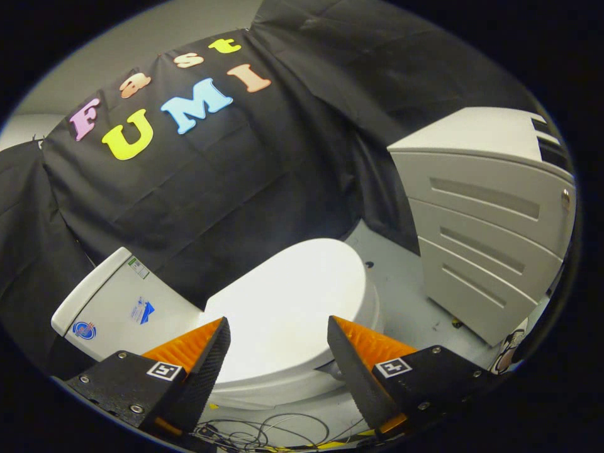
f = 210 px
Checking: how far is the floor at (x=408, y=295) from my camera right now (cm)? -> 62.0
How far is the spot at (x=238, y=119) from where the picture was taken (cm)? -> 91.7
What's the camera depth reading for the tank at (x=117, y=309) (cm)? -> 24.0
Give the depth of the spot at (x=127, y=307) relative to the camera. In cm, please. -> 26.6
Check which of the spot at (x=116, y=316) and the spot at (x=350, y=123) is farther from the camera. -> spot at (x=350, y=123)
